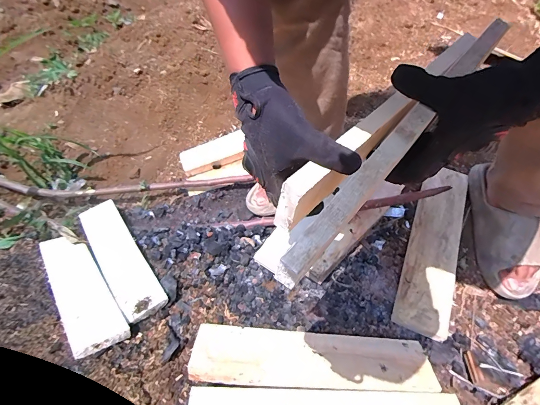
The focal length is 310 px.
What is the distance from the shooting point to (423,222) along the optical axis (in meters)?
0.66

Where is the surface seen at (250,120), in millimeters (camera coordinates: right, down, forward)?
(-21, -85, 326)

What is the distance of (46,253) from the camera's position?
74.8 centimetres

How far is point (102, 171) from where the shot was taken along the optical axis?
95.8 centimetres

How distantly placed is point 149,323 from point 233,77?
50.5cm

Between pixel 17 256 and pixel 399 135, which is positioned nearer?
pixel 399 135

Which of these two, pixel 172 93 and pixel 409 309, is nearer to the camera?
pixel 409 309

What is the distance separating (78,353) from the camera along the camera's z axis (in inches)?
20.93

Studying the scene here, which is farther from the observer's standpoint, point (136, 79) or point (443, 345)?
point (136, 79)

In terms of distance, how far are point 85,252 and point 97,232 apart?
0.215 feet

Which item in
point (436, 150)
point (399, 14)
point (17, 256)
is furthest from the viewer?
point (399, 14)

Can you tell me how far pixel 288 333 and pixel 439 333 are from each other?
26.5 centimetres

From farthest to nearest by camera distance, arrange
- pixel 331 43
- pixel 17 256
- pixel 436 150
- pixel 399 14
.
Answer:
pixel 399 14 > pixel 17 256 > pixel 331 43 > pixel 436 150

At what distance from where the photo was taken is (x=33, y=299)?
0.65m

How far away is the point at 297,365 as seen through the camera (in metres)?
0.50

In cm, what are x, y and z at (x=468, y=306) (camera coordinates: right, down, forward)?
(38.5, 20.2, 60.9)

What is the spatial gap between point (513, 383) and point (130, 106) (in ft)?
3.94

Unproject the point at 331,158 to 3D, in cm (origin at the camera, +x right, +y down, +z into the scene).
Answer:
(5.8, -4.1, 29.3)

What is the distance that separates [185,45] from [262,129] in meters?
0.98

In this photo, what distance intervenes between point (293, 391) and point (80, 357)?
363 mm

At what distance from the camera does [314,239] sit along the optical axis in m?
0.26

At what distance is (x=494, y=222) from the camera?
622 mm

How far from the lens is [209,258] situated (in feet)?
2.35
